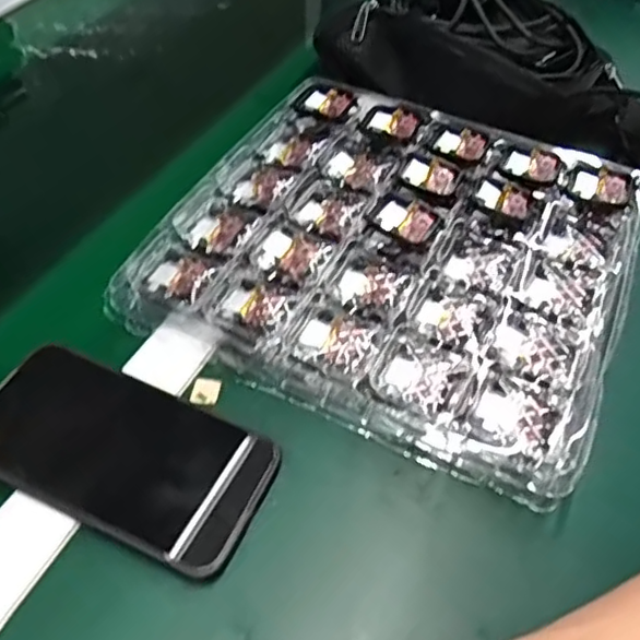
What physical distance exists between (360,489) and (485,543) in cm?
6.9

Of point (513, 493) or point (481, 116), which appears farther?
point (481, 116)

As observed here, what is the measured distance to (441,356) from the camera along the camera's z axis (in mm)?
388

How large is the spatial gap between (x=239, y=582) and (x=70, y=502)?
94mm

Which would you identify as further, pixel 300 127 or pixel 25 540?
pixel 300 127

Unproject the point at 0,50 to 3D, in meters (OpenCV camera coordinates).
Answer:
(-0.364, -0.307, 0.768)

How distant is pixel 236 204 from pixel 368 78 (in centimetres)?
20.9

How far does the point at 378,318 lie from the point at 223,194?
0.150m

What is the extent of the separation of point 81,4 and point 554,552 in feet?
2.940

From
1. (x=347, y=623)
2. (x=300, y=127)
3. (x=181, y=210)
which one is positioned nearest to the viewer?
(x=347, y=623)

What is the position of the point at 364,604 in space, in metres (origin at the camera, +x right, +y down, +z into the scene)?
(0.022, 0.136, 0.346)

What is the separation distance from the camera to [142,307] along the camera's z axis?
0.426 m

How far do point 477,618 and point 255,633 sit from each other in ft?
0.345

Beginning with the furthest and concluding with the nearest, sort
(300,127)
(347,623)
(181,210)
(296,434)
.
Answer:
1. (300,127)
2. (181,210)
3. (296,434)
4. (347,623)

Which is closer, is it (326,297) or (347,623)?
(347,623)

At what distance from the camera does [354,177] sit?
49.3cm

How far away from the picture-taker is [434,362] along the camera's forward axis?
1.264 ft

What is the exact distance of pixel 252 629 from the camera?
338 millimetres

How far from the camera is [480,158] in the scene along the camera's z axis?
48.6 cm

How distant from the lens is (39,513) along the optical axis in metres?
0.371

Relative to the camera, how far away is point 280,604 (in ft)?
1.138

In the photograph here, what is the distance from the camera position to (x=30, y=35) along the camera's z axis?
90.2 cm

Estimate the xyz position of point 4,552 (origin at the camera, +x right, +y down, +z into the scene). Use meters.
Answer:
(-0.155, 0.113, 0.363)
